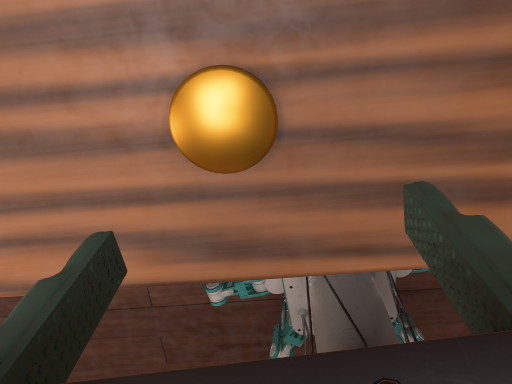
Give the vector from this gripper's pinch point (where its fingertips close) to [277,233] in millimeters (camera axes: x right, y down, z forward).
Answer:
(22, 28, 256)

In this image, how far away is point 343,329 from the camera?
76.8 cm

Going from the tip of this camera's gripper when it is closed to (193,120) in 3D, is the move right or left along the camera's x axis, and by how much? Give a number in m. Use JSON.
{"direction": "left", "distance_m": 0.057}

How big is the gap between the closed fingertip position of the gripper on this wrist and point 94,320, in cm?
6.5

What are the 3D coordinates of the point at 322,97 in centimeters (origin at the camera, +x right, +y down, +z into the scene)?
(5.9, -8.4, 35.0)

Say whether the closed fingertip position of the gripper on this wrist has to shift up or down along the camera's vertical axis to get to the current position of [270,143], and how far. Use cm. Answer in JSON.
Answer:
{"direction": "up", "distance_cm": 6.0}

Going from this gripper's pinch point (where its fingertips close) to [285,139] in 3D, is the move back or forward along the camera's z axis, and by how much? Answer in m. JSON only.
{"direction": "forward", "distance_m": 0.215}

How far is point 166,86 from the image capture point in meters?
0.350

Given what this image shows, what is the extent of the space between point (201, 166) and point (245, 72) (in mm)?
96

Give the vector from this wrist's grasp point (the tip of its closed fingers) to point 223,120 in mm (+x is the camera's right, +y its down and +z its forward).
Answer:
(-30, -79, 201)

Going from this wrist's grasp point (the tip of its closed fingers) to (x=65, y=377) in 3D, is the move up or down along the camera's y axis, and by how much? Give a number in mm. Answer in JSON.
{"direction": "down", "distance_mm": 38}

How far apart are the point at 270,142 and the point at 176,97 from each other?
0.093 m

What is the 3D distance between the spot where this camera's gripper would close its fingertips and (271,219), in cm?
25.0

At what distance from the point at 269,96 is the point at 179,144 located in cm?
9.4

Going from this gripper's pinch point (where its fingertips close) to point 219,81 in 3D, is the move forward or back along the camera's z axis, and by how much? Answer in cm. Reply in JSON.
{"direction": "forward", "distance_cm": 18.7}

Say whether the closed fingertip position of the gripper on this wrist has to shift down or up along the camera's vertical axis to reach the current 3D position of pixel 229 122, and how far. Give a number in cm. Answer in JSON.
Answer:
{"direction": "up", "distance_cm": 7.8}

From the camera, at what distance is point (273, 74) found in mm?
343

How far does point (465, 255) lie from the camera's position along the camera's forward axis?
9.9 centimetres

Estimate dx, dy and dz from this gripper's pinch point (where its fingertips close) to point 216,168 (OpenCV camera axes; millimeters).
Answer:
(-38, -37, 220)

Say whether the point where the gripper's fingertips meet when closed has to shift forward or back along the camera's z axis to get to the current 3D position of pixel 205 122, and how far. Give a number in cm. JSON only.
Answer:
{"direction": "forward", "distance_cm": 20.2}
